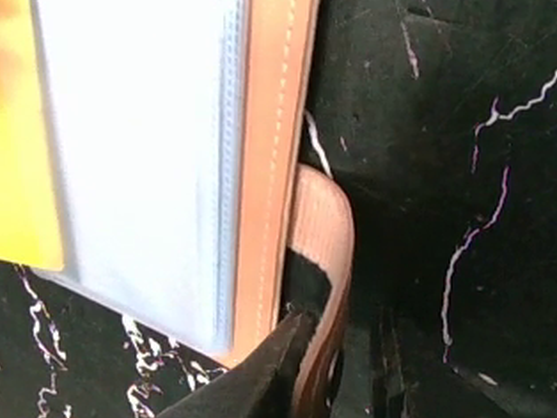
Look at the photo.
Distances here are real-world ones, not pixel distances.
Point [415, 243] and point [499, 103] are 3cm apart.
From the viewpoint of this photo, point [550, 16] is 10cm away.
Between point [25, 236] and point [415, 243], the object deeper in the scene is point [25, 236].
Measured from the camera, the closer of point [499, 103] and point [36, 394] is point [499, 103].
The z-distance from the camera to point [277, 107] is 13cm.
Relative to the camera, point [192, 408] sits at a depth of 9cm.
